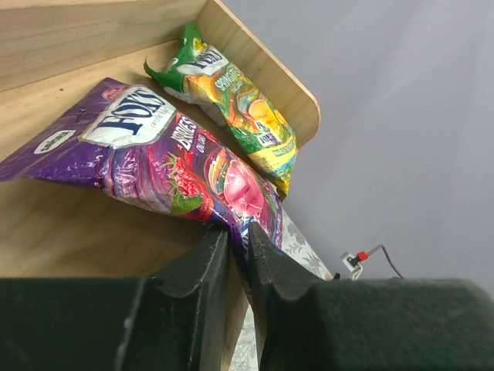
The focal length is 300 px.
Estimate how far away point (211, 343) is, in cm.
8.0
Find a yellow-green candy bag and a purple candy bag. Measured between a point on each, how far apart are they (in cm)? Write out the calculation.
Yellow-green candy bag: pixel (199, 76), depth ≈ 22.8 cm
Purple candy bag: pixel (124, 143), depth ≈ 12.5 cm
Gap in the image plane ≈ 6.7 cm
Depth gap = 22.8 - 12.5 = 10.3 cm
Straight-line distance = √(gap in the image plane² + depth gap²) = √(6.7² + 10.3²) = 12.3 cm
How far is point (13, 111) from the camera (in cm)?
15.8
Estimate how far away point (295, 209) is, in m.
1.097
